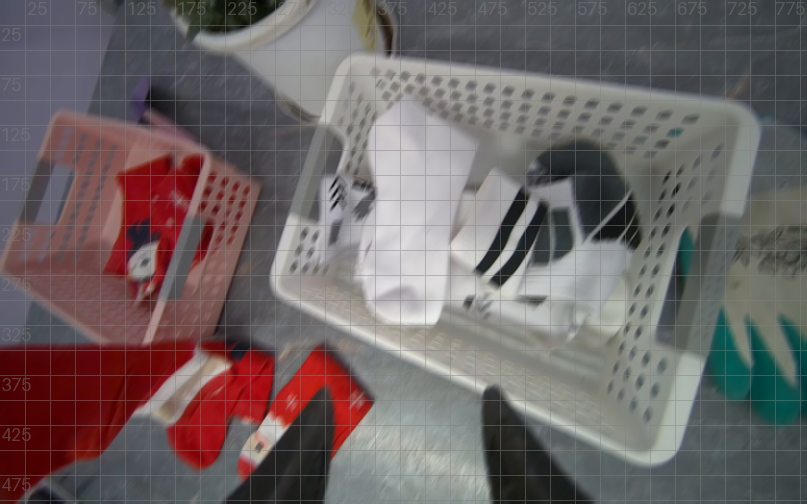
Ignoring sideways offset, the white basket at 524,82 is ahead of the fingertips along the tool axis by 17.2 cm.
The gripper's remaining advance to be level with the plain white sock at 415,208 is 15.6 cm.
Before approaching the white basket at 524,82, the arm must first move 8.5 cm right and 9.5 cm up.
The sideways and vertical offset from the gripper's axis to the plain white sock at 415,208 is 0.6 cm right and 1.0 cm up.
